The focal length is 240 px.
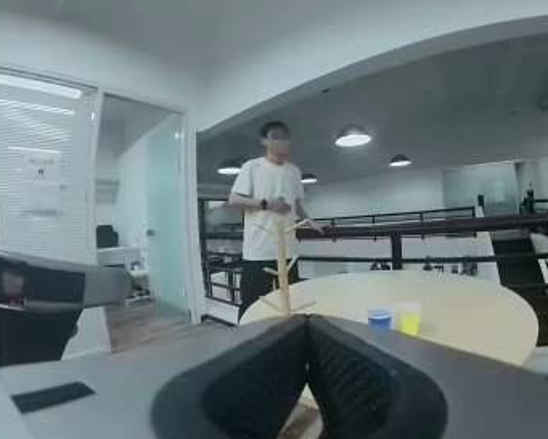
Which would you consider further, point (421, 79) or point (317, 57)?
point (421, 79)

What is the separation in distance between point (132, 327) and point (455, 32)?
3805 mm

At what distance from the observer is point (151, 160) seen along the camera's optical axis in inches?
120.26

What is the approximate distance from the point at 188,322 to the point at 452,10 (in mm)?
3582

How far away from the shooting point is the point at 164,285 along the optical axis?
2.98 meters

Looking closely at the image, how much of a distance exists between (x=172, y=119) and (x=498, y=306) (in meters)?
3.17

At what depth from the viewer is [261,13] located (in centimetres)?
203.6

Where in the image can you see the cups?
(381,320)

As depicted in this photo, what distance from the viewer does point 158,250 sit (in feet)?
9.91

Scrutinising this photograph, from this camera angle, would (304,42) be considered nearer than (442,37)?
No

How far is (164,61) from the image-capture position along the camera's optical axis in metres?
2.32

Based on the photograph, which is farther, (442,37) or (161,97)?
(161,97)

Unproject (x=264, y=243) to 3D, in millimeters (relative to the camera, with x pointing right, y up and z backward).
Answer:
(-69, -169, -1717)

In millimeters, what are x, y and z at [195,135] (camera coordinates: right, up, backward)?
(-900, 917, -2618)

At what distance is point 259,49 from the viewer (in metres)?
2.07

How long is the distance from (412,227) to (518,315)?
876 millimetres

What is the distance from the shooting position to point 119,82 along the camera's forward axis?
6.613 feet

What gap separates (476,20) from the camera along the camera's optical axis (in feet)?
2.79
